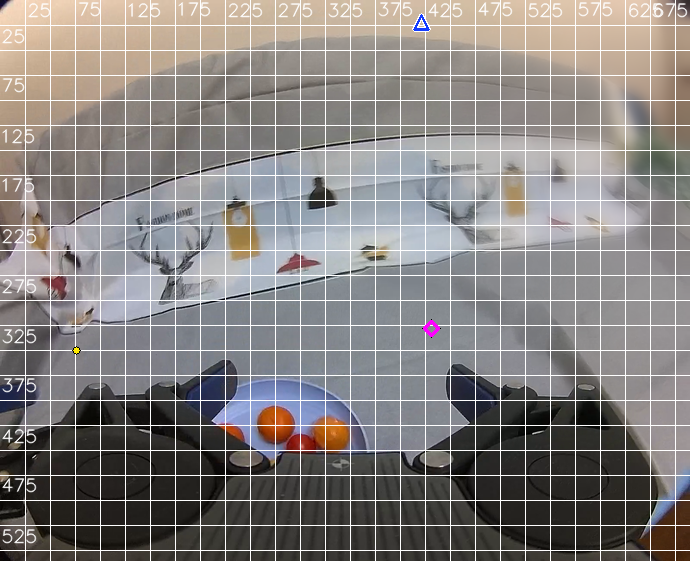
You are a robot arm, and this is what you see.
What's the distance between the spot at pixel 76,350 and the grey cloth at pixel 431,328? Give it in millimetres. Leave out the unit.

612

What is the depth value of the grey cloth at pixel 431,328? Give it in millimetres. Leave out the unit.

431

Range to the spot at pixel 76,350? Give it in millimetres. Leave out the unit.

433

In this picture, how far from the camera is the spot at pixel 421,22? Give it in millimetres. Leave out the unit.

576

